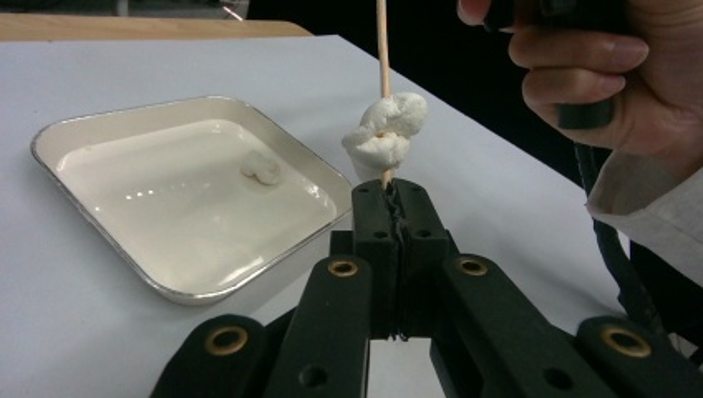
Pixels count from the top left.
Find the depth of the shallow square cream-white tray at pixel column 75, row 131.
Options: 5 inches | 14 inches | 8 inches
Answer: 8 inches
For this image, determine the depth of the spot at pixel column 453, row 75.
Options: 32 inches | 19 inches
Answer: 32 inches
What is the true 3D distance from the spot at pixel column 299, row 55 to the shallow square cream-white tray at pixel column 75, row 131?
Options: 4 inches | 7 inches | 22 inches | 12 inches
Answer: 12 inches
Is the spot at pixel column 299, row 55 nearer the camera than the spot at pixel column 456, row 372, or is it the reverse?
Options: the spot at pixel column 456, row 372 | the spot at pixel column 299, row 55
Answer: the spot at pixel column 456, row 372
Camera-wise, the spot at pixel column 256, row 256 or the spot at pixel column 489, row 305, which is closer?
Options: the spot at pixel column 489, row 305 | the spot at pixel column 256, row 256
Answer: the spot at pixel column 489, row 305
Tell me how far into the scene the spot at pixel column 136, row 67 sits, measured from the camera.
Options: 25 inches | 6 inches | 12 inches
Answer: 12 inches
